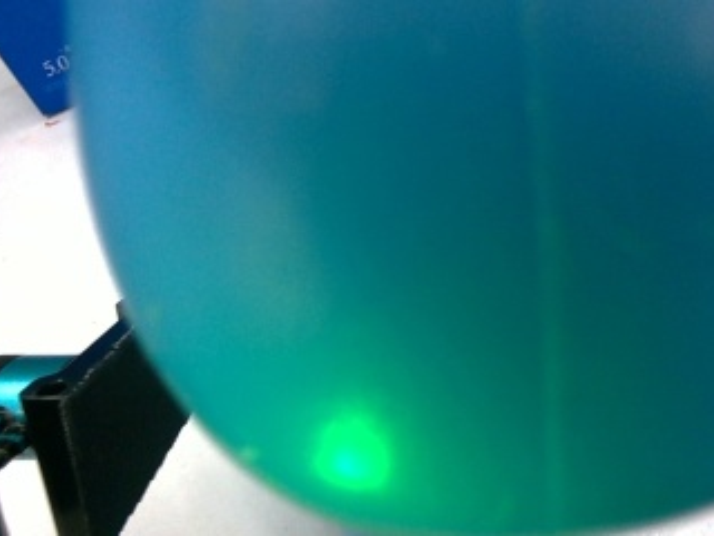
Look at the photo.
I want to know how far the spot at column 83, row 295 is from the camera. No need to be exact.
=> ~24 cm.
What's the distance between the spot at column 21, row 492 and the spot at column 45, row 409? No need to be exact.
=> ~15 cm.
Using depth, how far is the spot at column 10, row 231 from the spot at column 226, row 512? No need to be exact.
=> ~22 cm.
